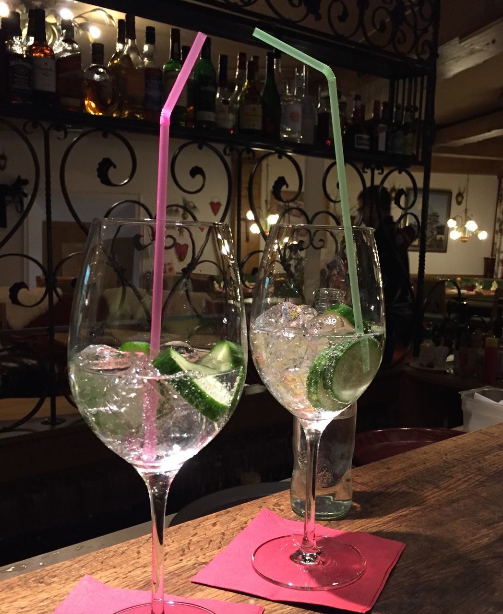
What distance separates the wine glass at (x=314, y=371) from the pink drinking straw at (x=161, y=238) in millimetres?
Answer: 130 millimetres
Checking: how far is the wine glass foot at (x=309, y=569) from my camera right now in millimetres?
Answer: 541 millimetres
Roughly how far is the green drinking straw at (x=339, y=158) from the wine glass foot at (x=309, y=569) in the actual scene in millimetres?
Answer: 252 millimetres
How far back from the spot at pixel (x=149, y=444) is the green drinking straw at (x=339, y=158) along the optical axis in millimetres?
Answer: 74 millimetres
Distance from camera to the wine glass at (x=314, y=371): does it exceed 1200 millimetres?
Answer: No
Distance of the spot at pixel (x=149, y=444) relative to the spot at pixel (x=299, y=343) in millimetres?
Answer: 121 millimetres
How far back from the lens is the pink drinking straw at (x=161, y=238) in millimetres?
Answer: 459 millimetres
